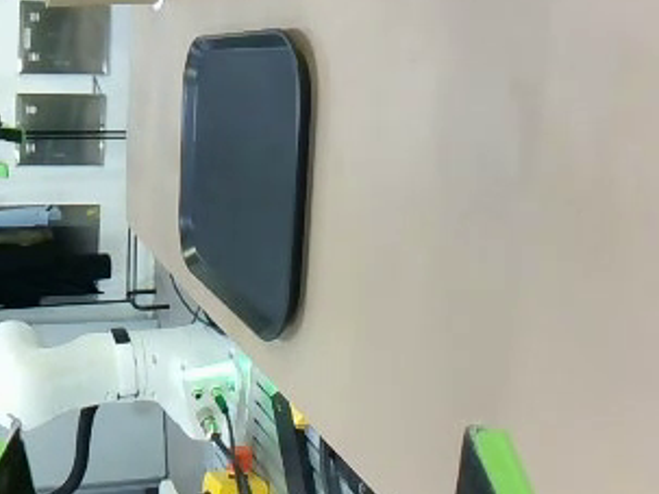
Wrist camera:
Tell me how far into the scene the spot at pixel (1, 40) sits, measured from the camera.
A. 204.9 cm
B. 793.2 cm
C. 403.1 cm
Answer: C.
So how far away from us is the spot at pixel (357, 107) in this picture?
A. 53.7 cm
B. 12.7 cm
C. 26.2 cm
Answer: A.
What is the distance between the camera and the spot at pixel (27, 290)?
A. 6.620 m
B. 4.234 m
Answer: B.
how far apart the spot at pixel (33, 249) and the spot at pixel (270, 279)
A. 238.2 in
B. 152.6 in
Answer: B.
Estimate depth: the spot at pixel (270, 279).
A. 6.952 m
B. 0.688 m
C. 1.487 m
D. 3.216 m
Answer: B.
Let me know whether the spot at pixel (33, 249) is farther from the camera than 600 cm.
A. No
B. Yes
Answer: A.
